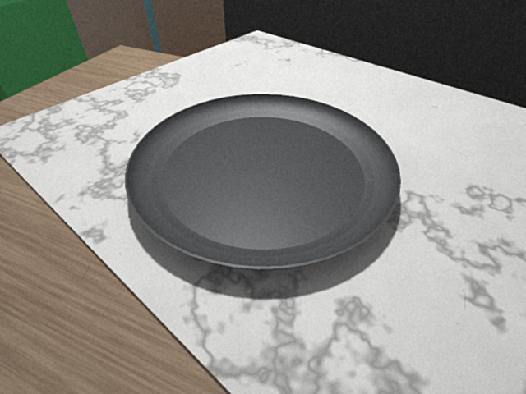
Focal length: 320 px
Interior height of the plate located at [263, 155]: 1.3 cm
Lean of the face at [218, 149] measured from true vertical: 90 deg
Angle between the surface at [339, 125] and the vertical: 64 deg
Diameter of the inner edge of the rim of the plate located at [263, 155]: 19.9 cm
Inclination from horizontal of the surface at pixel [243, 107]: 27 deg
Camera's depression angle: 44 deg
